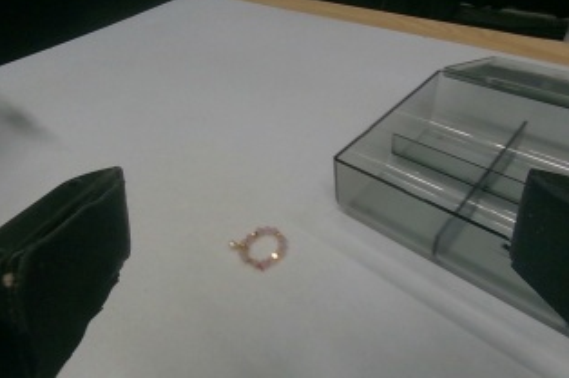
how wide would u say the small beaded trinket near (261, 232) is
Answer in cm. 2.8 cm
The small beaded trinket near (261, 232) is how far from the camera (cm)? 23.5 cm
